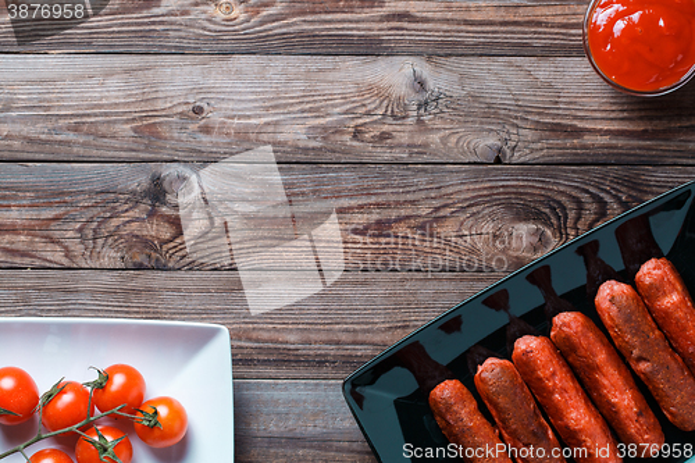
**From this vantage point, how far off is the cherry tomato near (167, 421)? [metres]**
Approx. 0.401 m.

**From the camera's point of view, is the grilled sausage near (606, 378) more than 0.3 m away? True or false?**
True.

**Compute the depth of pixel (513, 39) in camera coordinates. [metres]**
Approx. 0.445 m.

**I want to know how far pixel (220, 253) is from the camera. [metres]**
Approx. 0.442 m.

